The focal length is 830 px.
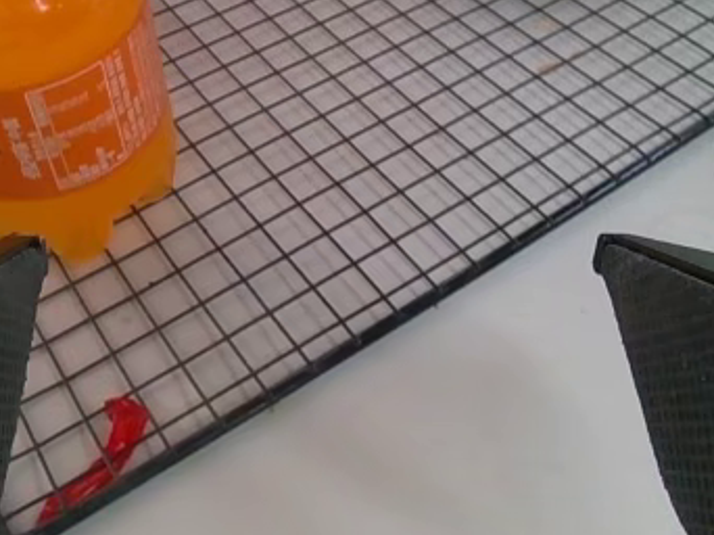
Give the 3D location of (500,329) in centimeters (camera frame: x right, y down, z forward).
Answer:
(3.3, 1.4, 20.6)

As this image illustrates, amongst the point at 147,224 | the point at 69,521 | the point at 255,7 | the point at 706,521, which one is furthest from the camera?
the point at 255,7

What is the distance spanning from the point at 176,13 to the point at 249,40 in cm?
3.1

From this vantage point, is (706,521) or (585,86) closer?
(706,521)

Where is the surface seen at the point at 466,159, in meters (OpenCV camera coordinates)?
(0.030, -0.031, 0.239)

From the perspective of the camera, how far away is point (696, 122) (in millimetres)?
245

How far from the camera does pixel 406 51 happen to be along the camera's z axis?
26.6 cm

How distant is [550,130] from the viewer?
0.806ft

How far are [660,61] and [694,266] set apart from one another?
19.4cm

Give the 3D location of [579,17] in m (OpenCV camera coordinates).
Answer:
(0.073, -0.082, 0.276)

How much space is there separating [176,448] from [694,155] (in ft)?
0.524

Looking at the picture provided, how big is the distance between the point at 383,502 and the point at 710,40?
18.2 cm

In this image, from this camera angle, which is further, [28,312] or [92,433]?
[92,433]

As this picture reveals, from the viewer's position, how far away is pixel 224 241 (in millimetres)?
221

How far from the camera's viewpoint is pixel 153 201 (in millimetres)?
228

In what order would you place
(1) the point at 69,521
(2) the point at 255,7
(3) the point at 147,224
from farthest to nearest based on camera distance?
(2) the point at 255,7 → (3) the point at 147,224 → (1) the point at 69,521

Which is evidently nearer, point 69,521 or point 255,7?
point 69,521

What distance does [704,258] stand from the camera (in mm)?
94

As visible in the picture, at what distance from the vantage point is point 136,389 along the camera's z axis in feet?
0.638

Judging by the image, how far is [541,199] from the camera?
230 millimetres

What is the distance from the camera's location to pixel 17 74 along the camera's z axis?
162 millimetres

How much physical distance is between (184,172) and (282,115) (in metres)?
0.036

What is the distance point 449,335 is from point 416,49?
10.6cm
